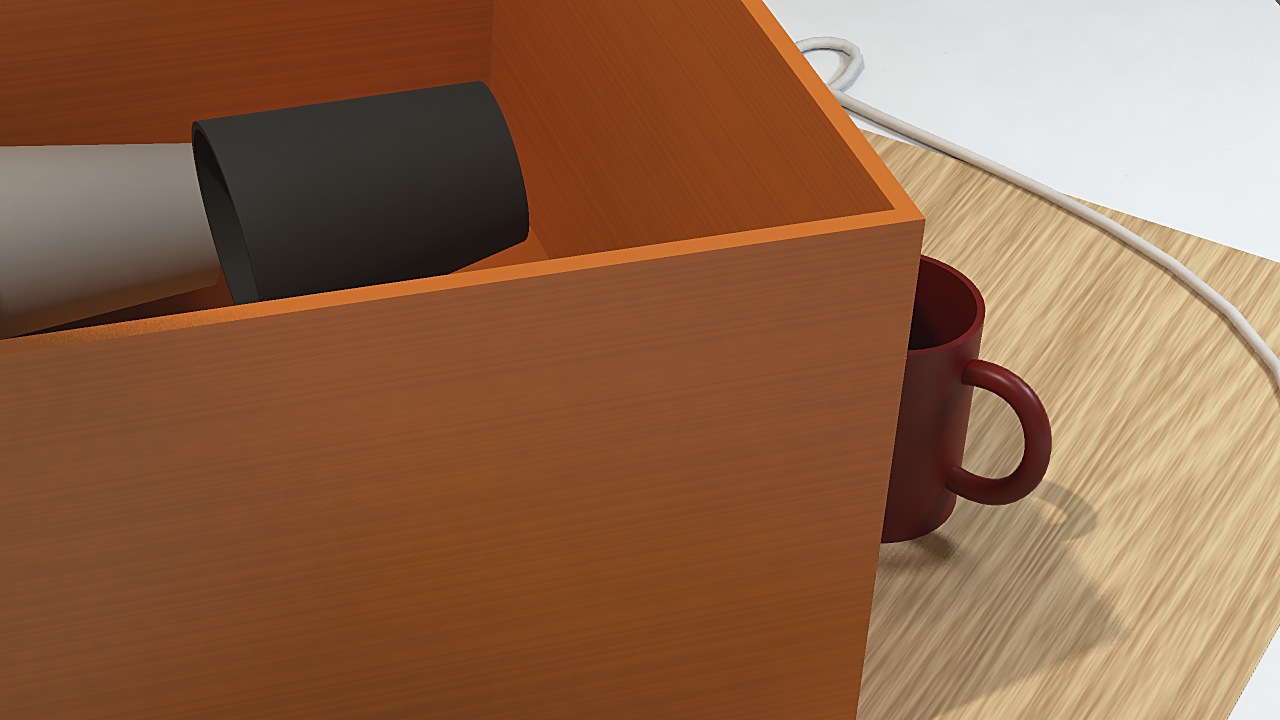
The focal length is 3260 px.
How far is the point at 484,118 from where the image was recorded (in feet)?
3.782

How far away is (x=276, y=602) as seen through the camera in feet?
3.251

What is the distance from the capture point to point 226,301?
51.45 inches

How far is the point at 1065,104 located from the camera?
148.2 centimetres

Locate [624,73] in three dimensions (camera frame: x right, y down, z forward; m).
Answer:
(-0.006, -0.107, 1.219)

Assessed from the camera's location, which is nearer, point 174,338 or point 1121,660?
point 174,338

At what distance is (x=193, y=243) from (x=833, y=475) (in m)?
0.328

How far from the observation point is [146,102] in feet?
4.388

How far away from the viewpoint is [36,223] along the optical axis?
48.37 inches

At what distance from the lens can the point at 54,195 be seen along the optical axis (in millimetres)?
1234

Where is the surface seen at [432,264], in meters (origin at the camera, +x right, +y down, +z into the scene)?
(-0.073, -0.034, 1.155)

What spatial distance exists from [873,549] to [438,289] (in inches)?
7.85

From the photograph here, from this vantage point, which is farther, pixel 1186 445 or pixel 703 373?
pixel 1186 445

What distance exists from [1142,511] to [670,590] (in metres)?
0.266

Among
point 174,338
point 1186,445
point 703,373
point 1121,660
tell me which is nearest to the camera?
point 174,338

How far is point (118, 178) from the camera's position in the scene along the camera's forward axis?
124.7 centimetres

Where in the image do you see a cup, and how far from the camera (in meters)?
(359, 190), 1.131 meters

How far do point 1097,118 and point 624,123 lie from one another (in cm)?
32.5
